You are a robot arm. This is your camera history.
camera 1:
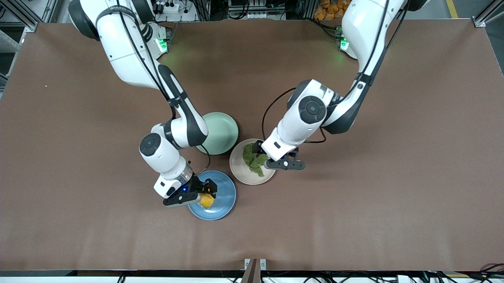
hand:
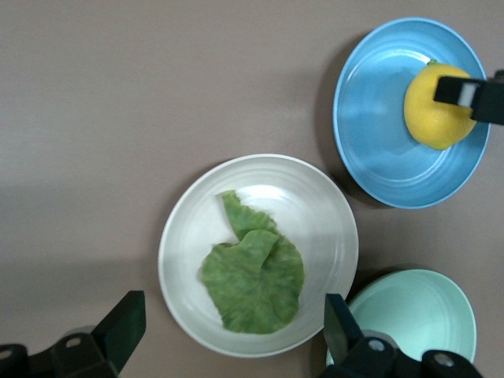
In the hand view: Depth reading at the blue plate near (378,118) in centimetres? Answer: The camera is 33.1 centimetres from the blue plate near (378,118).
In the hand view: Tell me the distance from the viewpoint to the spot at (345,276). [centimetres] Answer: The depth is 31.7 centimetres.
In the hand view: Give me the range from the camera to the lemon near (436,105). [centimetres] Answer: Approximately 29.7 centimetres.
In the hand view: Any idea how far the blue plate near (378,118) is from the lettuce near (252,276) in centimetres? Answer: That's roughly 21.5 centimetres.
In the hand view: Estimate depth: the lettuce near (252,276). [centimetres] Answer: 29.7 centimetres from the camera.
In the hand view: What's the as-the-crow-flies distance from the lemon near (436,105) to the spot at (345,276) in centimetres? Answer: That's roughly 19.3 centimetres.
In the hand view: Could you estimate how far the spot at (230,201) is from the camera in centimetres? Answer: About 28.8 centimetres.
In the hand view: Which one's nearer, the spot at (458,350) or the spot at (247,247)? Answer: The spot at (247,247), it seems.
